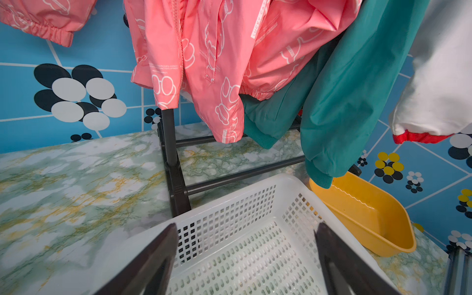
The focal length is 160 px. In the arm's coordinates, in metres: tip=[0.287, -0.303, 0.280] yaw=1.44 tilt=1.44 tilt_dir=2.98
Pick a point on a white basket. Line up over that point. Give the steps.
White basket: at (231, 197)
Spot straight below the gripper: below the picture
Error right in the picture ≈ 0.014 m
Error up in the picture ≈ 0.147 m
Picture right, in the arm's axes = (cos(yaw), sin(yaw)) = (cos(1.44), sin(1.44)) = (0.130, 0.991)
Picture up, in the arm's axes = (-sin(yaw), cos(yaw)) = (-0.991, 0.130)
Move = error right × picture right + error up × picture up = 0.014 × (0.130, 0.991) + 0.147 × (-0.991, 0.130) = (-0.144, 0.033) m
Target = tip + move = (0.287, -0.303) + (-0.144, 0.033) = (0.143, -0.270) m
Length of the move = √((-0.144)² + 0.033²) = 0.148 m
Lined up to begin with (within 0.02 m)? 0.148 ≥ 0.02, so no
